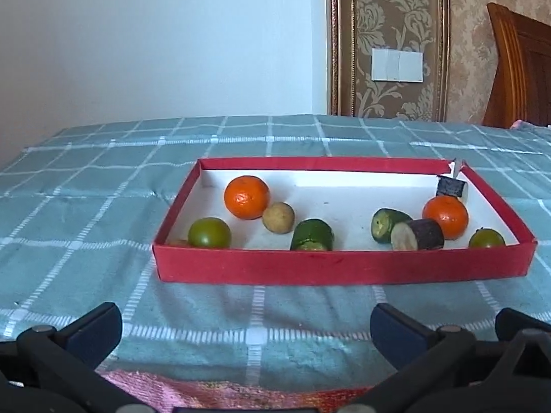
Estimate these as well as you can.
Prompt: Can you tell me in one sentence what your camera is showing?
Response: A shallow red-rimmed box with a white interior holds orange, green and tan round produce and some cut pieces on a table covered with a blue-green checked cloth, with dark gripper parts in the foreground and a wall and part of a wooden chair behind.

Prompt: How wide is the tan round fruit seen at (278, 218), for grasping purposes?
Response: Close to 0.028m.

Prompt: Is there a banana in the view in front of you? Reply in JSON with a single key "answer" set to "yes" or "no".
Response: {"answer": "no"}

